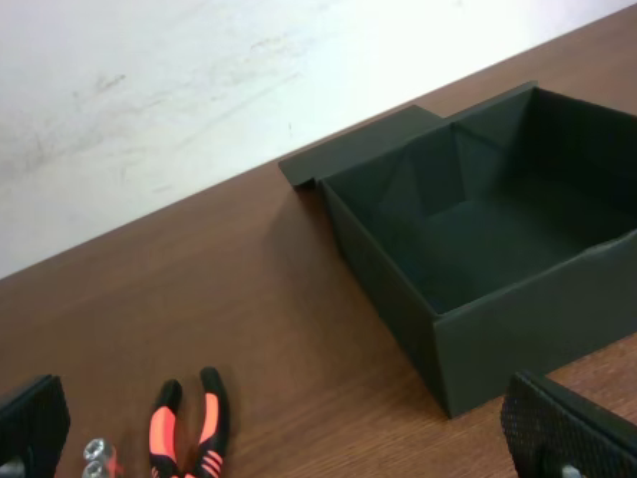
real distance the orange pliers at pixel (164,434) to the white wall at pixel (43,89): 17 inches
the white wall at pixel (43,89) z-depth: 20 inches
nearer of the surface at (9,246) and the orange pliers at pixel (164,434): The orange pliers at pixel (164,434)
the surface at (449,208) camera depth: 17 inches
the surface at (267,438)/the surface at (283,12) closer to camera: The surface at (267,438)
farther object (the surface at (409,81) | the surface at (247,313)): The surface at (409,81)
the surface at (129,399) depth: 14 inches
